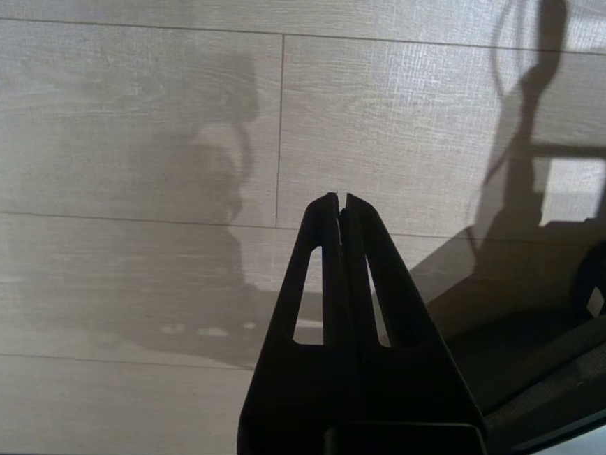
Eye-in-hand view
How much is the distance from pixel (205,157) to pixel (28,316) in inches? ~12.5 inches
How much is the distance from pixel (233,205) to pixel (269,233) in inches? ~2.0 inches
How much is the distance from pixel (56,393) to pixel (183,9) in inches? ~20.5 inches
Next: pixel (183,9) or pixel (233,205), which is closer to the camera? Pixel (183,9)
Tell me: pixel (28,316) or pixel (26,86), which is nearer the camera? Pixel (26,86)
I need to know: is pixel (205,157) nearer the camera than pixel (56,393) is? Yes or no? Yes
